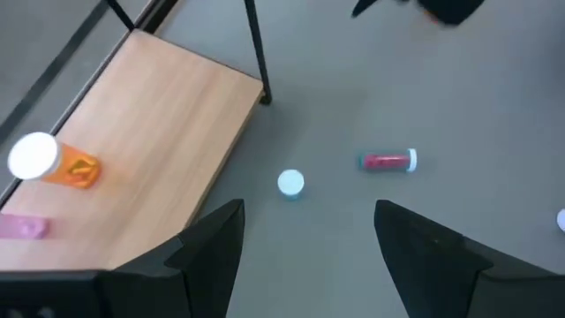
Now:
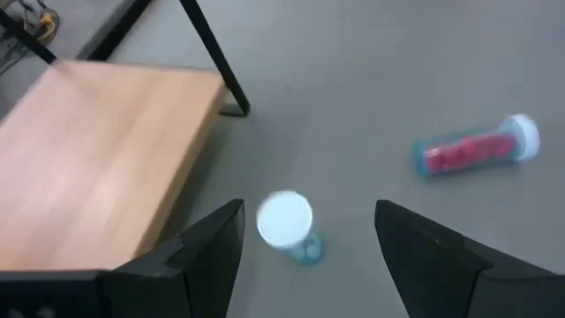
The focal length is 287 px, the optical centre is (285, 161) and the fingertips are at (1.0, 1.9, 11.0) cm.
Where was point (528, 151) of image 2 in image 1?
[411, 168]
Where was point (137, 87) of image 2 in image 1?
[204, 76]
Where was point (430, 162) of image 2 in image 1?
[366, 164]
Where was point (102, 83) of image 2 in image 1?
[177, 65]
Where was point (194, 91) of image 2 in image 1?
[243, 92]
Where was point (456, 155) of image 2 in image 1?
[379, 163]
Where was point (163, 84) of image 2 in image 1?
[223, 79]
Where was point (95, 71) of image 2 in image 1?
[170, 51]
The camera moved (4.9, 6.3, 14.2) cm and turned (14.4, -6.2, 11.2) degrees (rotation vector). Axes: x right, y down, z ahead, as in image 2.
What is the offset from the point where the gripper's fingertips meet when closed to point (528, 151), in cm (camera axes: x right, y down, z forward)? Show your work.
Same point in image 1: (411, 168)
Lens distortion: small
Without the rotation = (411, 168) rotated by (-14.4, 6.2, -11.2) degrees = (461, 214)
Shift in x = 461 - 528 = -67 px
Pixels from centre = 461 - 285 = 176 px
Depth = (focal length * move right - pixels from centre * move ahead) / shift = (287 * 4.9 - 176 * 14.2) / (-67) = (1406.3 - 2499.2) / (-67) = -1092.9 / (-67) = 16.3 cm
Right of the camera ~ 14.0 cm
Down from the camera ~ -0.6 cm
Offset = (right, down, depth) - fingertips = (14.0, -0.6, 16.3) - (1.0, 1.9, 11.0) = (13.0, -2.5, 5.3) cm
Between the fingers? no
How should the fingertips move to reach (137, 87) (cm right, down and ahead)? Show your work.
Same point in image 1: (204, 76)
Lens distortion: small
Without the rotation = (204, 76) rotated by (-14.4, 6.2, -11.2) degrees = (232, 164)
Shift in x = 232 - 137 = 95 px
Pixels from centre = 232 - 285 = -53 px
Depth = (focal length * move right - pixels from centre * move ahead) / shift = (287 * 4.9 - (-53) * 14.2) / 95 = (1406.3 - (-752.6)) / 95 = 2158.9 / 95 = 22.7 cm
Right of the camera ~ -11.8 cm
Down from the camera ~ -6.0 cm
Offset = (right, down, depth) - fingertips = (-11.8, -6.0, 22.7) - (1.0, 1.9, 11.0) = (-12.8, -7.9, 11.7) cm
Between the fingers? no
